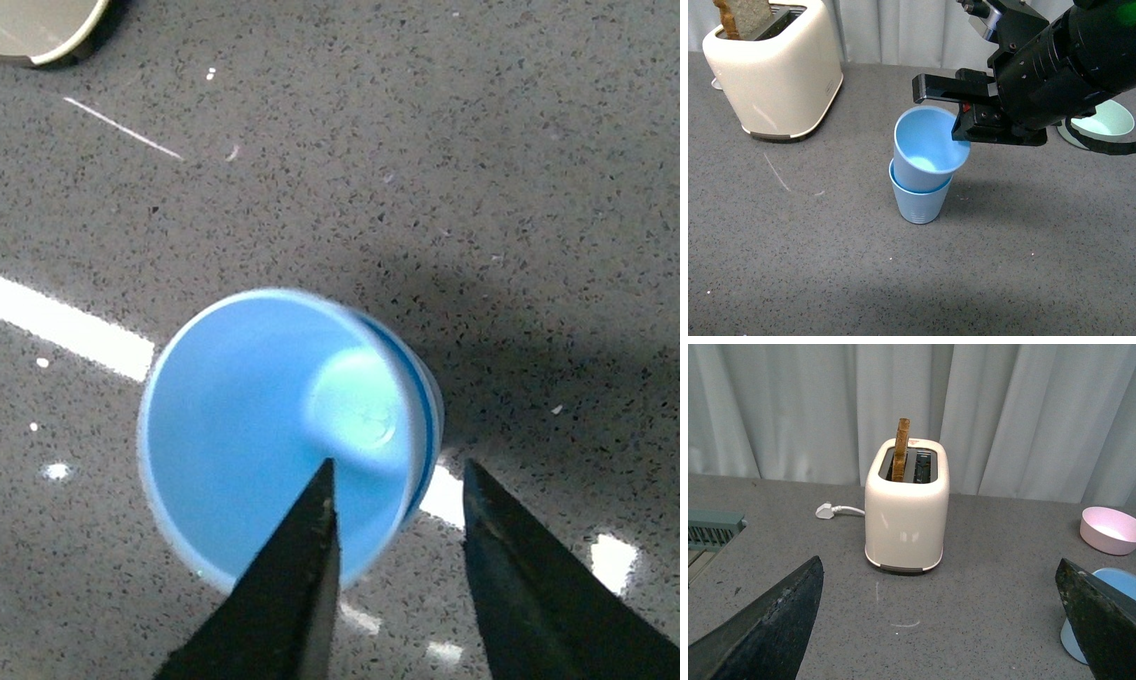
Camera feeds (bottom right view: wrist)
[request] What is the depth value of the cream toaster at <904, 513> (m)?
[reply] 0.40
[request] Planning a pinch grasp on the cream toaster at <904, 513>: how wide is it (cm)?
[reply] 12
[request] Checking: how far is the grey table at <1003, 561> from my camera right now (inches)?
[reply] 20
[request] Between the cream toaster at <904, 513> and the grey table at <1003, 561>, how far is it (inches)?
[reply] 9
